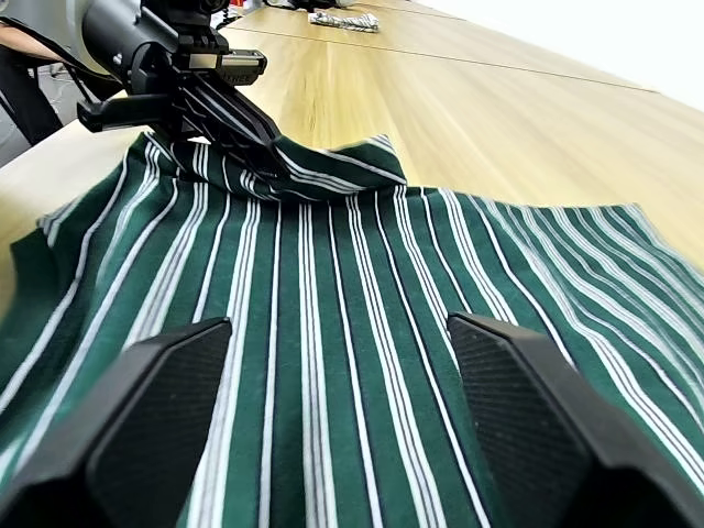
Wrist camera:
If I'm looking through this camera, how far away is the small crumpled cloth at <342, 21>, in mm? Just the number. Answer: 725
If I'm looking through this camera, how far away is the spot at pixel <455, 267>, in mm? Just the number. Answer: 204
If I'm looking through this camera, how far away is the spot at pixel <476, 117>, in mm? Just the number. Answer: 409
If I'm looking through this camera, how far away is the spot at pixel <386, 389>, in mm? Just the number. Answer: 145
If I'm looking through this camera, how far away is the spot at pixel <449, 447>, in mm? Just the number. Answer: 131
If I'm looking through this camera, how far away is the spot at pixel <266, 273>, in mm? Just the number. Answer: 185
